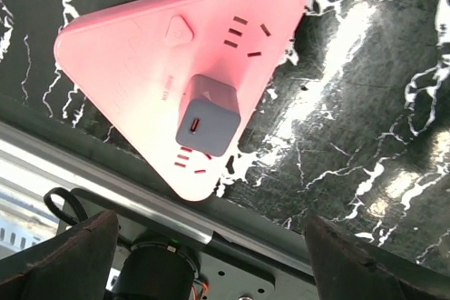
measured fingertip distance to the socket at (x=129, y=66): 0.10 m
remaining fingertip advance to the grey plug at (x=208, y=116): 0.05 m
